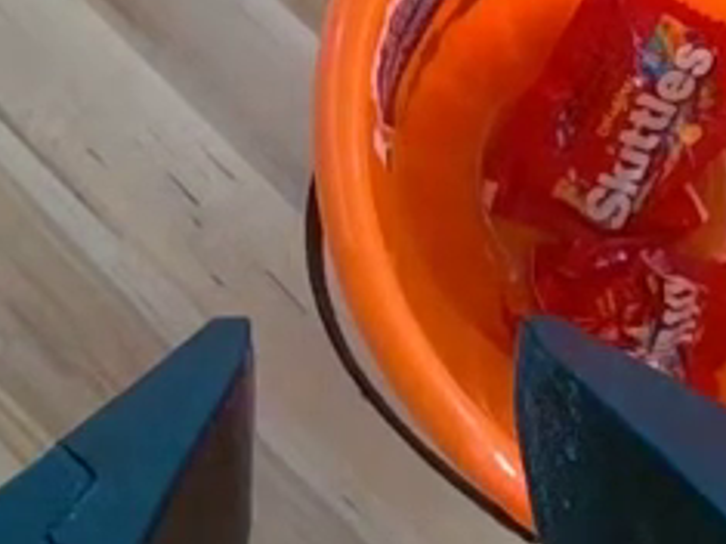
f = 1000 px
Range to the spot at (495, 242)? Answer: 31 cm
What margin of depth does the spot at (322, 378) have over the spot at (415, 54)? Answer: 8 cm
Depth estimate for the spot at (573, 480), please. Answer: 9 cm
Estimate how far from the lens the spot at (542, 193) is. Answer: 30 cm
Given 20 cm, is the spot at (409, 483) nearer the camera than that? (yes/no) Answer: no
depth of the spot at (69, 88) Answer: 31 cm
Calculate the distance from the spot at (69, 88) to the spot at (573, 480). Answer: 26 cm
